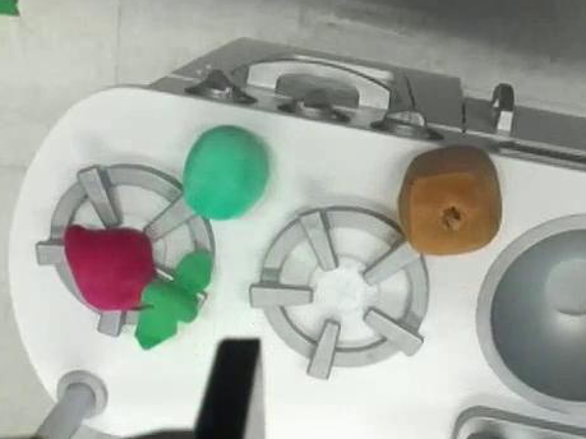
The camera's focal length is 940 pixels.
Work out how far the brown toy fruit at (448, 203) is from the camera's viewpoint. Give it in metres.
Approximately 0.642 m.
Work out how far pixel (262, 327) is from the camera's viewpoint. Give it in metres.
Approximately 0.763 m.
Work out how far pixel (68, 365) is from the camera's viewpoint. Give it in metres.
Approximately 0.805 m.
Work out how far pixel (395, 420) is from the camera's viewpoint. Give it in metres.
Approximately 0.767 m.
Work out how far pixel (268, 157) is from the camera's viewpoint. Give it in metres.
Approximately 0.688 m.
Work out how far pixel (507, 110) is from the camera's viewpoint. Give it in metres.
Approximately 0.795 m.
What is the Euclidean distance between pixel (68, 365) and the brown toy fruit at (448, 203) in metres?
It's about 0.366 m.
